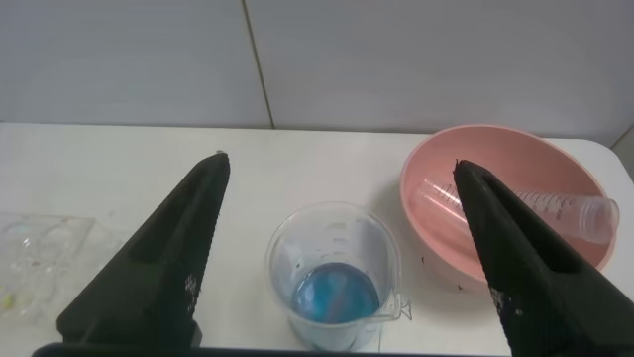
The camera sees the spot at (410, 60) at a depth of 317 millimeters.
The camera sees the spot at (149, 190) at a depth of 367 millimeters.
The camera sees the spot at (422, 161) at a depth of 282 millimeters.
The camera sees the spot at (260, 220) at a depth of 332 millimeters.
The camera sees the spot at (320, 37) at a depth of 308 millimeters.
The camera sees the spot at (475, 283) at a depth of 218 millimeters.
